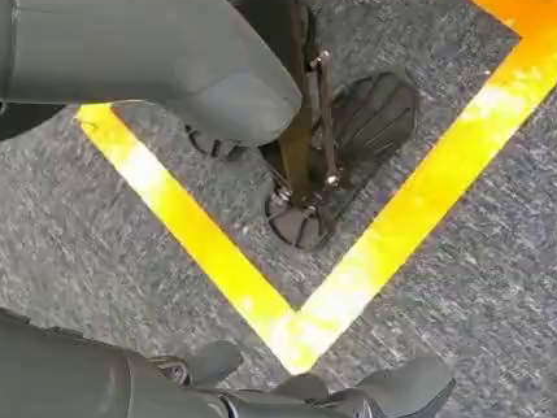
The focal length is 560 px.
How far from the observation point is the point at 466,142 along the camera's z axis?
2.092 ft

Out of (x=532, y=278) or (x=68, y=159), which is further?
(x=68, y=159)

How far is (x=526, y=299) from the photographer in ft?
1.923

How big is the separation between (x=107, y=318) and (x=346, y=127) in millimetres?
483

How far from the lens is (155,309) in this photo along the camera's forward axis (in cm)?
84.0

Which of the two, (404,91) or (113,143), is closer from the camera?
(404,91)

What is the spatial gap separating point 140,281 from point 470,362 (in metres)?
0.497

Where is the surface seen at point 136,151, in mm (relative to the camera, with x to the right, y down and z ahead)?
(-222, -90, 901)

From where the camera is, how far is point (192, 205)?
830 millimetres

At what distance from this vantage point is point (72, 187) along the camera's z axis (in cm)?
96.3

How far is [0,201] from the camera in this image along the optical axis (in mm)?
1051

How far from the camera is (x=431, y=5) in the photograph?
68.1 centimetres

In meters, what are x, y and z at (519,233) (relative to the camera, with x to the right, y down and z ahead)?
(0.262, 0.026, 0.597)

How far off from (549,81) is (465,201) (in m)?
0.156

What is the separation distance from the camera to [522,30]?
0.622 m

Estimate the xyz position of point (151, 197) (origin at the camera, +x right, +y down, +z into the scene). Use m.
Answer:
(-0.194, -0.016, 0.873)

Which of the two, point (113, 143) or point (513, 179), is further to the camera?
point (113, 143)

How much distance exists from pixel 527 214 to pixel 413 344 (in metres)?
0.194

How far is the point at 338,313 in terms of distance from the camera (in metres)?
0.693

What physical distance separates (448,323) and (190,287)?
37.3 cm

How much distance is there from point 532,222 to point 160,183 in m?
0.533
